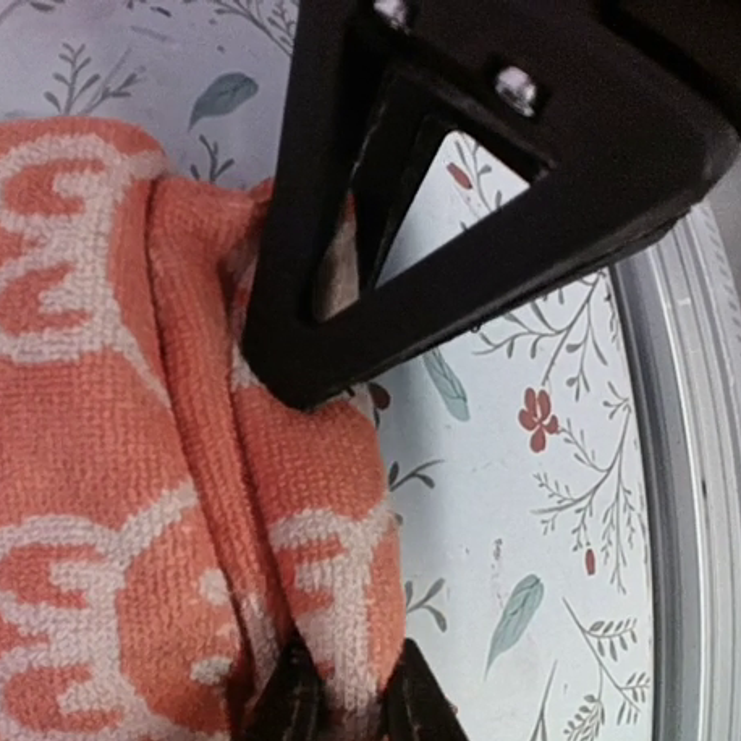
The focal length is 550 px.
Right or left: which way to slide the gripper toward the cloth @ (89,526)?
left

I'd like the distance from the camera to the cloth @ (89,526). Measure in centimeters.
7.2 cm

